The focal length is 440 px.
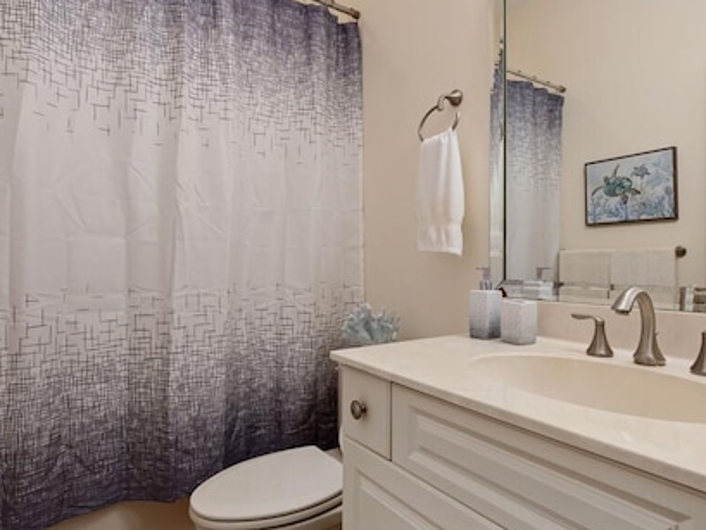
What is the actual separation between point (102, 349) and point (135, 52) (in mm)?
921

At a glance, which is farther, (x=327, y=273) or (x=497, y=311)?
(x=327, y=273)

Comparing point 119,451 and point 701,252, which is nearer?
point 701,252

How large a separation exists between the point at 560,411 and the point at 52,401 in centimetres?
132

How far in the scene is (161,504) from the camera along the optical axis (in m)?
1.55

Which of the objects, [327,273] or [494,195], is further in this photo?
[327,273]

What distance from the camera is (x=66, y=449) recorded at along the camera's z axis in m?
1.31

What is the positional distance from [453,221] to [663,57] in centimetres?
62

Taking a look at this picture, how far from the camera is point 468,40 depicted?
52.2 inches

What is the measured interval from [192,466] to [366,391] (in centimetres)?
82

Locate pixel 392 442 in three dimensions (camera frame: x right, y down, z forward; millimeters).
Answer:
(78, 343, 863)

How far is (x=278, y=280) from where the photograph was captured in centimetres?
165

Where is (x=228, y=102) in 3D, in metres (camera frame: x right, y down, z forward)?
(-0.43, -0.56, 1.53)

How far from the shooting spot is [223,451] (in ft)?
4.99

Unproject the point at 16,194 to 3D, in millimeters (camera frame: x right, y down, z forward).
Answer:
(-908, -193, 1218)

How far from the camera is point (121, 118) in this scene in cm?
139

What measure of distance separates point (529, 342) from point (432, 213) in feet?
1.57

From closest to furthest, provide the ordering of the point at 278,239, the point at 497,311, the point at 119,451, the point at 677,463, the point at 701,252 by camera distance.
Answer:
the point at 677,463 → the point at 701,252 → the point at 497,311 → the point at 119,451 → the point at 278,239

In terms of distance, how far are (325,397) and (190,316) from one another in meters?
0.62

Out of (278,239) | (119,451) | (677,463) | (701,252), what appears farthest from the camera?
(278,239)

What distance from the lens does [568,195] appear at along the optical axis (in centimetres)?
111

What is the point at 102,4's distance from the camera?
1.35 m

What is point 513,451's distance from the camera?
64cm
